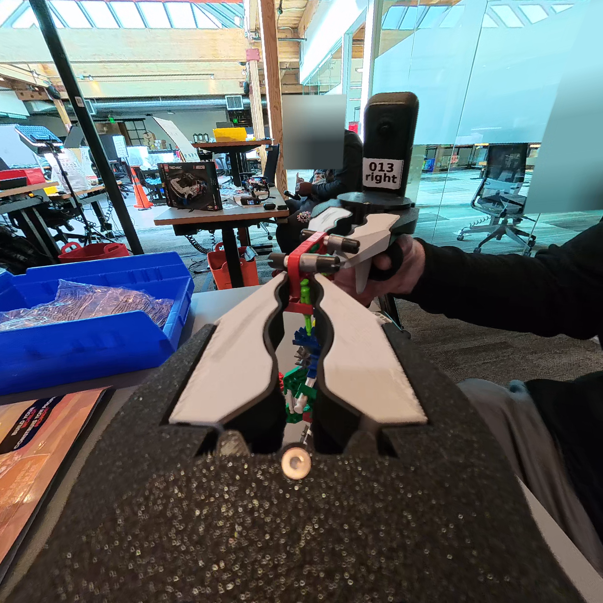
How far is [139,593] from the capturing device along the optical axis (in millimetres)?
37

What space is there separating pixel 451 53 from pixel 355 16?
2.321 m

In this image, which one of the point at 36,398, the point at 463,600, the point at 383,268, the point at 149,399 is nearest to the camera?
the point at 463,600

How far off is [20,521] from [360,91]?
5.343 m

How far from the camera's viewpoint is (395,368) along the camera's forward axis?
0.077 metres

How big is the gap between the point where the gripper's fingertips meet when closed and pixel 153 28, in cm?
732.8

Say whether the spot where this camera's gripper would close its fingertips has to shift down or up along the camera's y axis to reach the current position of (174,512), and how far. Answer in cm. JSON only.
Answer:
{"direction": "down", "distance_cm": 5.3}

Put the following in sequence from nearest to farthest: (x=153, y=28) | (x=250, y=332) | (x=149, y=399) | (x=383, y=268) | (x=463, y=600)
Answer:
1. (x=463, y=600)
2. (x=149, y=399)
3. (x=250, y=332)
4. (x=383, y=268)
5. (x=153, y=28)

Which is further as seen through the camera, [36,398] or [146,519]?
[36,398]

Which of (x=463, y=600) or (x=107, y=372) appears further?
(x=107, y=372)

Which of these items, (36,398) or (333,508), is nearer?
(333,508)

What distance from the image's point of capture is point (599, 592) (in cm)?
16.8

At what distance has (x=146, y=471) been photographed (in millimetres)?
54

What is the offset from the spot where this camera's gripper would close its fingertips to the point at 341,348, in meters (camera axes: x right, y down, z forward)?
(0.013, 0.031, -0.068)

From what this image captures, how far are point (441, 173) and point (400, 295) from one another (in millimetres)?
4056

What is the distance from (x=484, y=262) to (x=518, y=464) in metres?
0.257

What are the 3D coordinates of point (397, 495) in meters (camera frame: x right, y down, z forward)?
(0.018, 0.036, 0.047)

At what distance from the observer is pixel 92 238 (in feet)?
9.368

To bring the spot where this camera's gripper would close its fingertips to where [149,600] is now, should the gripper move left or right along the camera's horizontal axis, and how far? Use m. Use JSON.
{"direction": "left", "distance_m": 0.022}

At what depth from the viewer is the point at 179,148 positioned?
1.667 meters

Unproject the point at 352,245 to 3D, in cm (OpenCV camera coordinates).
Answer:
(3.1, -3.5, 15.6)

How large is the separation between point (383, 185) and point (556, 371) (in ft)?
5.108

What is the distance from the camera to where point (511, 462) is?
0.314 meters

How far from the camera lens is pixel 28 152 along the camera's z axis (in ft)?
12.593

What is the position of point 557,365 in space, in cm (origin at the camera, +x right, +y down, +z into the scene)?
(126.2, 31.6, 124.7)

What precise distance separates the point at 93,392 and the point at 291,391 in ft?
0.921

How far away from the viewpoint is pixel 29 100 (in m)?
4.987
